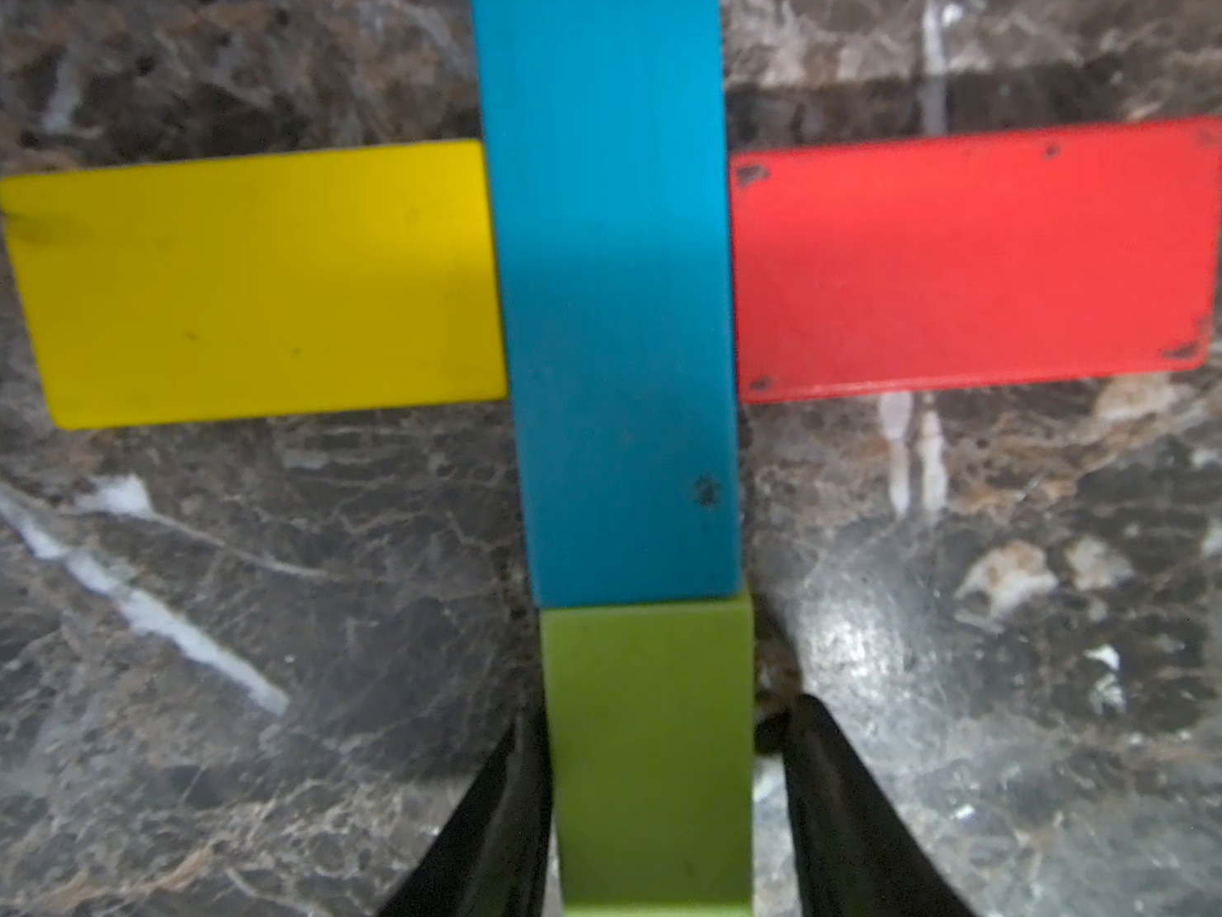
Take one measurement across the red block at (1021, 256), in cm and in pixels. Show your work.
Physical size ~ 6.0 cm
Edges: (733, 279), (1217, 242)
Apparent size = sqrt((1217 - 733)**2 + (279 - 242)**2) = 485 px
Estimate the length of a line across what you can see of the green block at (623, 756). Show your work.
Physical size ~ 3.0 cm
Edges: (550, 758), (754, 753)
Apparent size = sqrt((754 - 550)**2 + (758 - 753)**2) = 204 px
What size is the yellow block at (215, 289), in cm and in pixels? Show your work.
Physical size ~ 6.0 cm
Edges: (23, 305), (495, 268)
Apparent size = sqrt((495 - 23)**2 + (305 - 268)**2) = 473 px
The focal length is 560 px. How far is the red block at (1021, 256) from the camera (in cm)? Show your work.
Distance = focal length * physical size / apparent size = 560 * 6.0 / 485 = 6.9 cm
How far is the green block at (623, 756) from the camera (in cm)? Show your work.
Distance = focal length * physical size / apparent size = 560 * 3.0 / 204 = 8.2 cm
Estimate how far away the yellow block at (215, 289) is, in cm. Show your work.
Distance = focal length * physical size / apparent size = 560 * 6.0 / 473 = 7.1 cm
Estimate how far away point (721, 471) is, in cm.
7.3
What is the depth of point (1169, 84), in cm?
8.0
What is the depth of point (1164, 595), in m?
0.093
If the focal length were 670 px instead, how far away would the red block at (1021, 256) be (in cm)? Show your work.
Distance = focal length * physical size / apparent size = 670 * 6.0 / 485 = 8.3 cm
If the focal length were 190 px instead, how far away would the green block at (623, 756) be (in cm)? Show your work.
Distance = focal length * physical size / apparent size = 190 * 3.0 / 204 = 2.8 cm
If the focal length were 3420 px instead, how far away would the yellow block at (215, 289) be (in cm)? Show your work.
Distance = focal length * physical size / apparent size = 3420 * 6.0 / 473 = 43.4 cm
